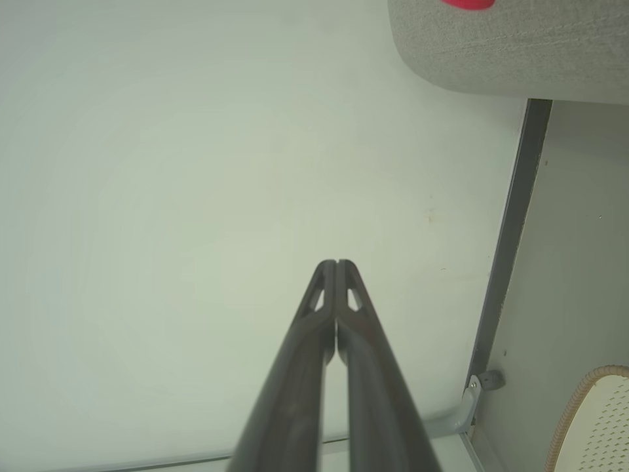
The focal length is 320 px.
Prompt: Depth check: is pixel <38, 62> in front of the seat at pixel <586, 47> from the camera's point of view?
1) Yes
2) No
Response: 2) No

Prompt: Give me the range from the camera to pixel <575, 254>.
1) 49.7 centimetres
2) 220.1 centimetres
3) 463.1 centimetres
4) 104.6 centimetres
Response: 1) 49.7 centimetres

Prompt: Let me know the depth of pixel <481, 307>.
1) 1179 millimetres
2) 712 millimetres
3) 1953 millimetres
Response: 2) 712 millimetres

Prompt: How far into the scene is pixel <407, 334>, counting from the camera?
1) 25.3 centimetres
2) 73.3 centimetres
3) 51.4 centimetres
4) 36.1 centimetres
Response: 2) 73.3 centimetres

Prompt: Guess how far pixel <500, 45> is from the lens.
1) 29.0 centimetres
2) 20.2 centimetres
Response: 2) 20.2 centimetres

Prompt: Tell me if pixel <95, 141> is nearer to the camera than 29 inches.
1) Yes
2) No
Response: 1) Yes

